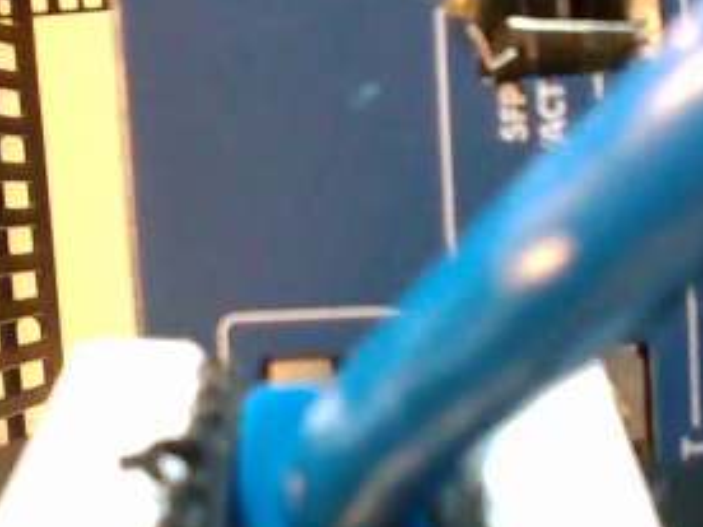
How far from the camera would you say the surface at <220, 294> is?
10.7 centimeters or so.
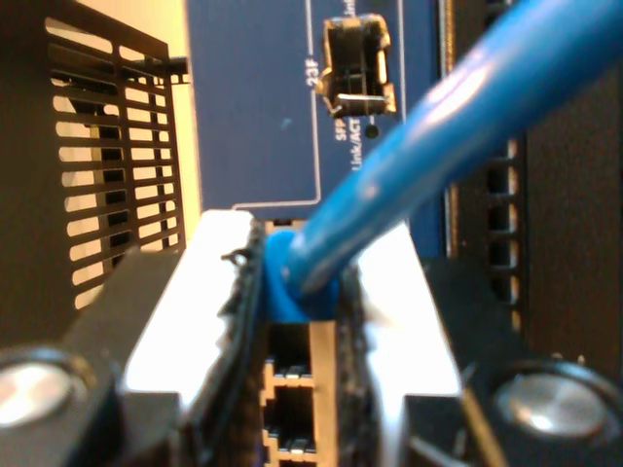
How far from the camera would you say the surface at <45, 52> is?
32.6 centimeters or so.
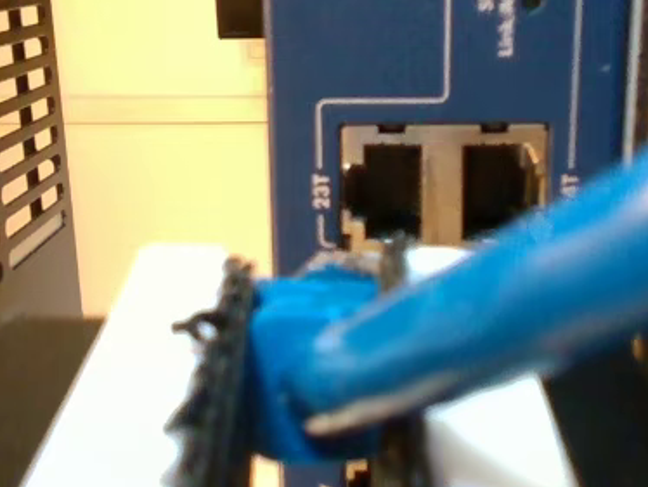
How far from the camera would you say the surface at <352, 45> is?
13.1 centimeters or so.
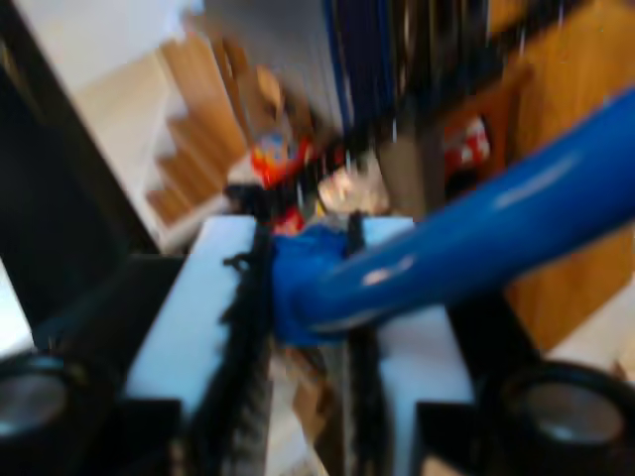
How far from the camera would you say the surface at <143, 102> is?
210.6 centimeters or so.
